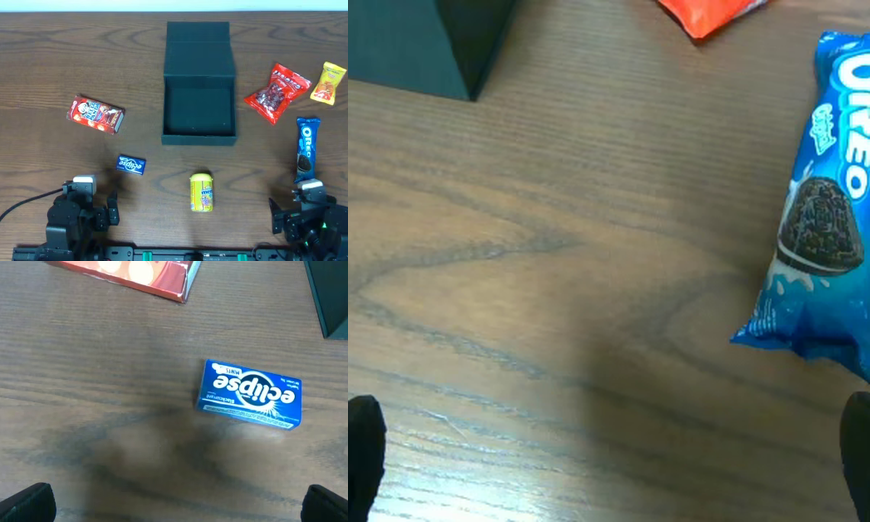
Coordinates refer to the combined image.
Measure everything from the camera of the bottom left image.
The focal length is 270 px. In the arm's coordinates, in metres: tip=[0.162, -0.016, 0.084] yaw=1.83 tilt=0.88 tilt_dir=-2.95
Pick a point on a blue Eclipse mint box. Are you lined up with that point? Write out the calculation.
Blue Eclipse mint box: at (249, 395)
Where the gripper would land if lowered straight down: (163, 510)
Gap right in the picture: about 0.060 m
Gap up in the picture: about 0.077 m
Picture right, in the arm's axes = (cos(yaw), sin(yaw)) = (cos(1.83), sin(1.83)) = (-0.256, 0.967)
Picture up, in the arm's axes = (-sin(yaw), cos(yaw)) = (-0.967, -0.256)
Move = gap right * picture right + gap up * picture up = 0.060 * (-0.256, 0.967) + 0.077 * (-0.967, -0.256) = (-0.090, 0.038) m
New position = tip + move = (0.162, -0.016) + (-0.090, 0.038) = (0.072, 0.022) m
Distance to move = sqrt((-0.090)^2 + 0.038^2) = 0.098 m
Lined up (within 0.02 m)? 0.098 >= 0.02, so no
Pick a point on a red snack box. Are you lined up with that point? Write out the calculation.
Red snack box: at (133, 268)
Where the gripper would land if lowered straight down: (163, 510)
Gap right in the picture: about -0.031 m
Gap up in the picture: about 0.190 m
Picture right, in the arm's axes = (cos(yaw), sin(yaw)) = (cos(1.83), sin(1.83)) = (-0.256, 0.967)
Picture up, in the arm's axes = (-sin(yaw), cos(yaw)) = (-0.967, -0.256)
Move = gap right * picture right + gap up * picture up = -0.031 * (-0.256, 0.967) + 0.190 * (-0.967, -0.256) = (-0.176, -0.079) m
New position = tip + move = (0.162, -0.016) + (-0.176, -0.079) = (-0.014, -0.095) m
Distance to move = sqrt((-0.176)^2 + (-0.079)^2) = 0.193 m
Lined up (within 0.02 m)? 0.193 >= 0.02, so no
